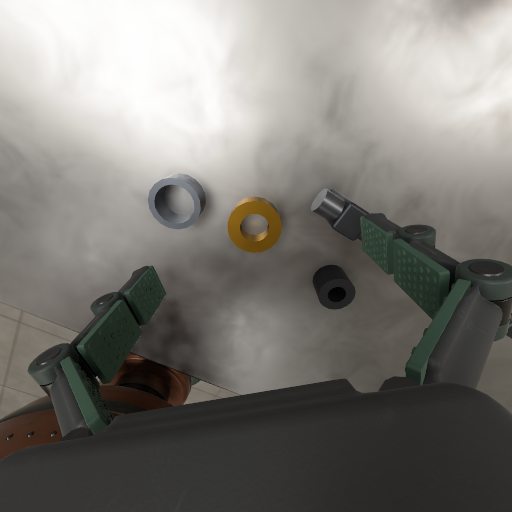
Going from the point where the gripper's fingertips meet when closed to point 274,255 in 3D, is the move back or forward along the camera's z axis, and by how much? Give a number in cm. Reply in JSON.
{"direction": "forward", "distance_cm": 10.3}

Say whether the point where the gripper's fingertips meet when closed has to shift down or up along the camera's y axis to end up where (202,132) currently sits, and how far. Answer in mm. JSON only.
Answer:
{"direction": "up", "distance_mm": 109}

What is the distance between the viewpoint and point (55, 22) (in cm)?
18.9

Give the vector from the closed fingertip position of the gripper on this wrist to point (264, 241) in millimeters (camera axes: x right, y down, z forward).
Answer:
(8, -15, 77)

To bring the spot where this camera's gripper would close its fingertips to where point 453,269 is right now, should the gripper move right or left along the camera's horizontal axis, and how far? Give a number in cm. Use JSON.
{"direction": "right", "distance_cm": 7.4}

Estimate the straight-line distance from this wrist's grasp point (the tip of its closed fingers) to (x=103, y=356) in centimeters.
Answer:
9.9

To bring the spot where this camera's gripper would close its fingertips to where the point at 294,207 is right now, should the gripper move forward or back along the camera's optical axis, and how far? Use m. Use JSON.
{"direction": "forward", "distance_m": 0.080}

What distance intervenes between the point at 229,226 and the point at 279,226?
4.7 centimetres

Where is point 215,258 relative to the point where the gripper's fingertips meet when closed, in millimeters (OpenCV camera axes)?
(-44, 2, 105)

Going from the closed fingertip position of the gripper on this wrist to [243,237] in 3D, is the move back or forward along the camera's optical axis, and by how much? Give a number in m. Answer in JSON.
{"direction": "forward", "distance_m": 0.075}

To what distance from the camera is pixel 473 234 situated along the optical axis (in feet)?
0.86

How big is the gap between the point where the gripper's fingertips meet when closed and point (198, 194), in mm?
91

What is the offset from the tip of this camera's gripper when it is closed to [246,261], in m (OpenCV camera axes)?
(-0.010, 0.005, 0.106)

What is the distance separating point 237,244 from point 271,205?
50mm

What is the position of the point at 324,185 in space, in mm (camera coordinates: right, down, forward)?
(65, -67, 241)

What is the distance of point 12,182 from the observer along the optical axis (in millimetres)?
240

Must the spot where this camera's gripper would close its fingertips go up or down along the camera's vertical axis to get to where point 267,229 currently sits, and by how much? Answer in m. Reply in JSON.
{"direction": "up", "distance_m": 0.028}

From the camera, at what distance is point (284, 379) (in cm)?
35.8

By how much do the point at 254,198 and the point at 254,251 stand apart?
0.168 feet

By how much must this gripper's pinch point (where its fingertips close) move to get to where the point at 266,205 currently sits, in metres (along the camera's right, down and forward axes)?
(0.010, -0.047, 0.061)
